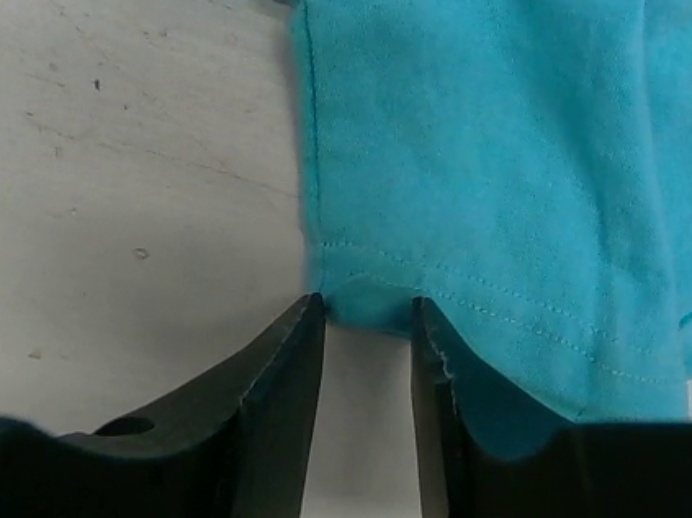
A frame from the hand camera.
My fingers vs the teal cloth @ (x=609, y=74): how far apart, left to right? Answer in a sentence.
Answer: The lateral move that lines the hand up with the teal cloth is 51 mm to the right.
how far till the fingertips are even with the teal cloth
Answer in a sentence.
Answer: Along the gripper's pointing direction, the teal cloth lies ahead of the fingertips by 30 mm.
